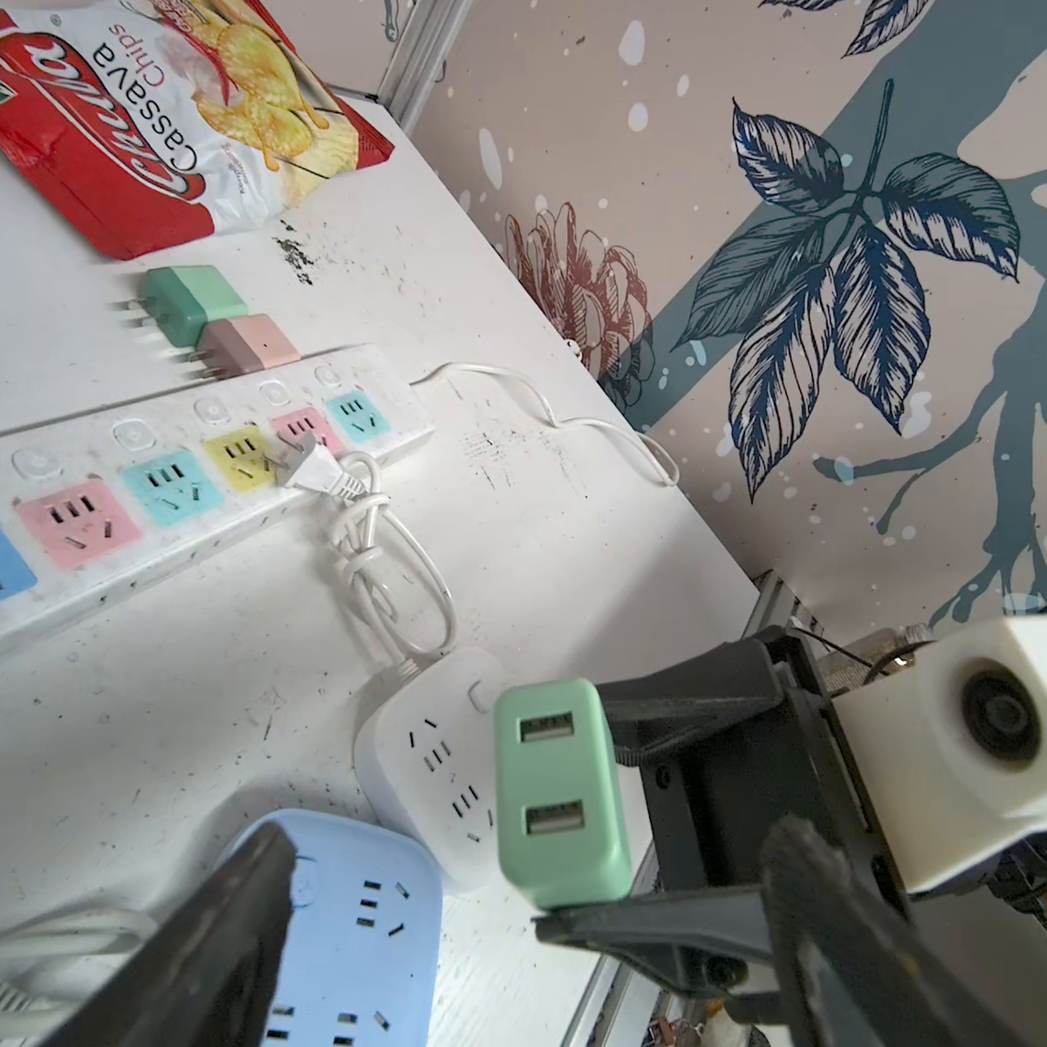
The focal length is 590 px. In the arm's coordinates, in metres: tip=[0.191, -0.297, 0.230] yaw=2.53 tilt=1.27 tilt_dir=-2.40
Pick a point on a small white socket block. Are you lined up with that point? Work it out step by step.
Small white socket block: pixel (436, 762)
Spot straight below the gripper: (189, 988)
Offset right in the picture ≈ 0.080 m
Offset up in the picture ≈ 0.086 m
Picture right, in the arm's axes = (cos(yaw), sin(yaw)) = (cos(2.53), sin(2.53)) = (-0.819, 0.574)
Picture up, in the arm's axes = (-sin(yaw), cos(yaw)) = (-0.574, -0.819)
Move = offset right · picture right + offset up · picture up = 0.080 · (-0.819, 0.574) + 0.086 · (-0.574, -0.819) = (-0.115, -0.025) m
Goal = tip + move = (0.191, -0.297) + (-0.115, -0.025) = (0.076, -0.322) m
Length of the move = √((-0.115)² + (-0.025)²) = 0.118 m
Lined up (within 0.02 m)? 0.118 ≥ 0.02, so no
